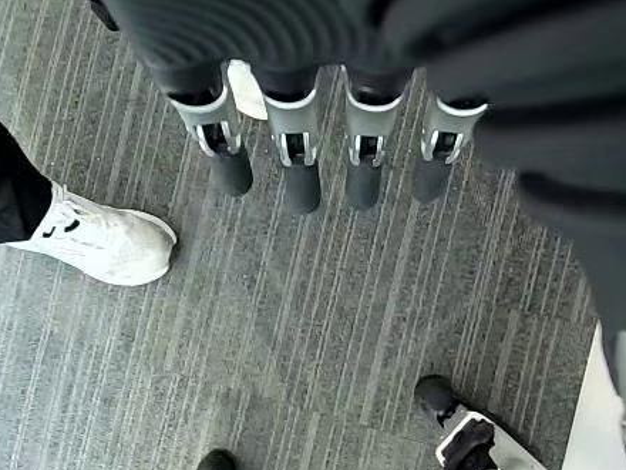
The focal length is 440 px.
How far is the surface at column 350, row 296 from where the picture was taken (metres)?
It's roughly 0.631 m from the lens.
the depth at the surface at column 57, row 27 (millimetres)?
The camera is 756 mm from the surface at column 57, row 27.
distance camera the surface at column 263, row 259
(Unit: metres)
That's 0.663 m.
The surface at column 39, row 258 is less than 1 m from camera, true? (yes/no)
yes
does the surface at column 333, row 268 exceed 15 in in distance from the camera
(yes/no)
yes
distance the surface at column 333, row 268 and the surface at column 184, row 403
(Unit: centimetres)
Roughly 30.4 cm.
